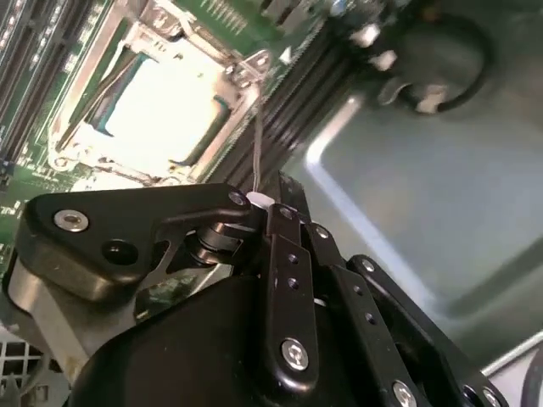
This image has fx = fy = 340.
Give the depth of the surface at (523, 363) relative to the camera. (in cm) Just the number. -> 11.7
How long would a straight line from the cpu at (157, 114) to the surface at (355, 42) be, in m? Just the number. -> 0.102
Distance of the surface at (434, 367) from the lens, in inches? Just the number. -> 3.2
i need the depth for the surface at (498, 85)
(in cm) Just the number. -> 15.0
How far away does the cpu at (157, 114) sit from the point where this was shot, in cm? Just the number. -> 15.6
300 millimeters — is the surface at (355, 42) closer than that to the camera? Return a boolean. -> true
